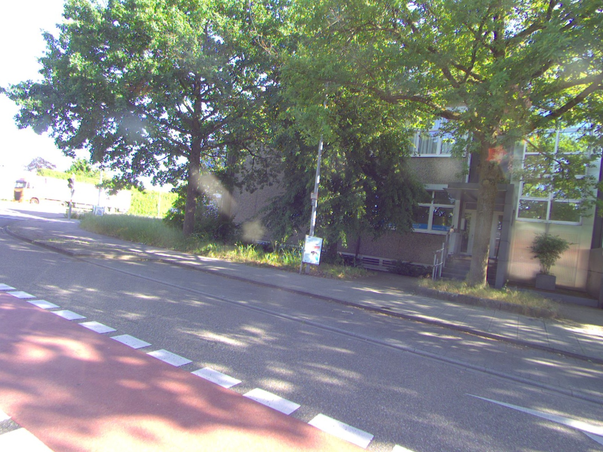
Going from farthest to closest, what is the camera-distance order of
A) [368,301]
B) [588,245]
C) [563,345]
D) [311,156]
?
1. [588,245]
2. [311,156]
3. [368,301]
4. [563,345]

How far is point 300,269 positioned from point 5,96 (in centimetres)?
1178

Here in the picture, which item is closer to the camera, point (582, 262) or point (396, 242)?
point (582, 262)

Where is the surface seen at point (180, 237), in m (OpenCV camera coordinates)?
(-5.23, 0.48, 16.04)

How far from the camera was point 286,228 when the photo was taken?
46.9ft

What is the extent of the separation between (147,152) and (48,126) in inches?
162

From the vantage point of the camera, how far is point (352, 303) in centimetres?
848

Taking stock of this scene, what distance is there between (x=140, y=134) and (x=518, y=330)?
1389 cm

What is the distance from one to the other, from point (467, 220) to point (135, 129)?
15594 millimetres

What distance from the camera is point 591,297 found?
13.0 m

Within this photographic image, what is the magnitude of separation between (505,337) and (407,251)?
12.6 meters

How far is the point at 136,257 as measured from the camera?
11.8 m

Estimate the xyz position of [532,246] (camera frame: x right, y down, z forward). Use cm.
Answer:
(1021, 87, 1657)

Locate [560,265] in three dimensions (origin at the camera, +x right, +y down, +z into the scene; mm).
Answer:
(11029, 1628, 15942)

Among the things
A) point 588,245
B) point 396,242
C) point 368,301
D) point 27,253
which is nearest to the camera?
point 368,301

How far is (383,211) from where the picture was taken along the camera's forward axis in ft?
49.5

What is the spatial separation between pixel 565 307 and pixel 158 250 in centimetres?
1406

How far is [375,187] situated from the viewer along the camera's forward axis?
14.0 metres

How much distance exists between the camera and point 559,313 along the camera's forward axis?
9716 mm

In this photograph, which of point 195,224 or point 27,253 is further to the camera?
point 195,224

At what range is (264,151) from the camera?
19.8 meters

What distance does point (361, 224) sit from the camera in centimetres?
1464

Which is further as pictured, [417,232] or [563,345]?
[417,232]
